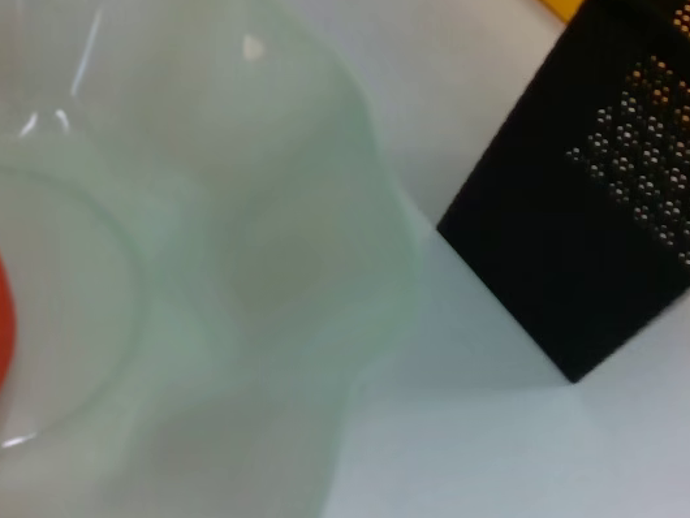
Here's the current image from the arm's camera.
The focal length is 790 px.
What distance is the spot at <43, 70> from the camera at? I'd say 25.7 cm.
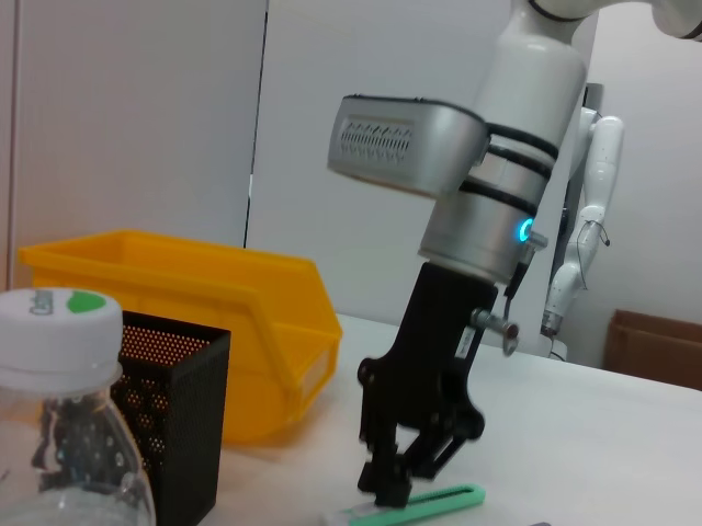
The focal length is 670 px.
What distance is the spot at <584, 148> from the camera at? I'd say 227.7 cm.
